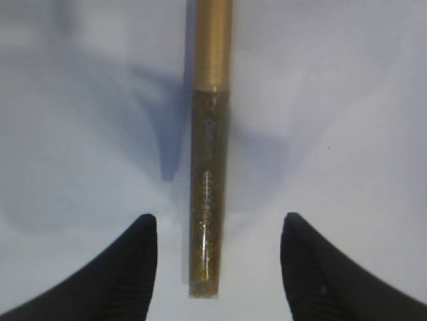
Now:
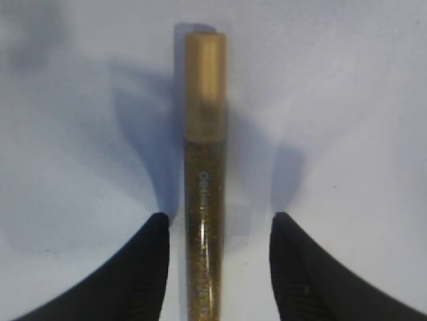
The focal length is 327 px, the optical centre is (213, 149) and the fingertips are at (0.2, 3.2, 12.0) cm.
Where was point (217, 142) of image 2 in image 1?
[221, 91]
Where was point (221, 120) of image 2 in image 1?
[226, 68]
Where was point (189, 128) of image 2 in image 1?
[197, 79]
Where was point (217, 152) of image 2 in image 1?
[221, 102]
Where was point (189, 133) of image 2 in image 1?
[197, 83]
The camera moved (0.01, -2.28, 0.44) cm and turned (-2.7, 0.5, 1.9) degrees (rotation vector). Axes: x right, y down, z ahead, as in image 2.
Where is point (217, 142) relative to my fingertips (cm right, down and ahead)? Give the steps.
Same point in image 1: (221, 91)
Lens distortion: small
With the camera's turn undone = (221, 91) rotated by (2.7, -0.5, -1.9) degrees = (216, 75)
Shift in y = 75 - 142 = -67 px
Pixels from centre = 75 - 149 = -74 px
Depth = (focal length × move down - pixels from centre × move ahead) / shift = (327 × (-2.28) - (-74) × 0.44) / (-67) = (-745.56 - (-32.56)) / (-67) = -713 / (-67) = 10.6 cm
Right of the camera = (x - centre x) × depth / focal length = (217 - 213) × 10.6 / 327 = 0.1 cm
Down from the camera = (y - centre y) × depth / focal length = (142 - 149) × 10.6 / 327 = -0.2 cm
Offset = (right, down, depth) - fingertips = (0.1, -0.2, 10.6) - (0.2, 3.2, 12.0) = (-0.1, -3.4, -1.4) cm
Between the fingers? no
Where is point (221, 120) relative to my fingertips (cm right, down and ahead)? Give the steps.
Same point in image 1: (226, 68)
Lens distortion: small
With the camera's turn undone = (226, 68) rotated by (2.7, -0.5, -1.9) degrees = (220, 51)
Shift in y = 51 - 120 = -69 px
Pixels from centre = 51 - 149 = -98 px
Depth = (focal length × move down - pixels from centre × move ahead) / shift = (327 × (-2.28) - (-98) × 0.44) / (-69) = (-745.56 - (-43.12)) / (-69) = -702.44 / (-69) = 10.2 cm
Right of the camera = (x - centre x) × depth / focal length = (221 - 213) × 10.2 / 327 = 0.2 cm
Down from the camera = (y - centre y) × depth / focal length = (120 - 149) × 10.2 / 327 = -0.9 cm
Offset = (right, down, depth) - fingertips = (0.2, -0.9, 10.2) - (0.2, 3.2, 12.0) = (0.0, -4.1, -1.8) cm
Between the fingers? no
